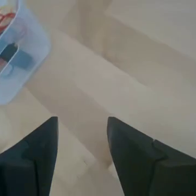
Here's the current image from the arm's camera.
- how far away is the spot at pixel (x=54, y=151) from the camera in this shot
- approx. 0.089 m
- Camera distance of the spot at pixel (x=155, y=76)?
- approx. 0.196 m
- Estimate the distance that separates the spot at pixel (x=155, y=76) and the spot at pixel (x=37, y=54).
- approx. 0.150 m
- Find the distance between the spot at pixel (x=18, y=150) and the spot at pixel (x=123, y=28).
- approx. 0.196 m
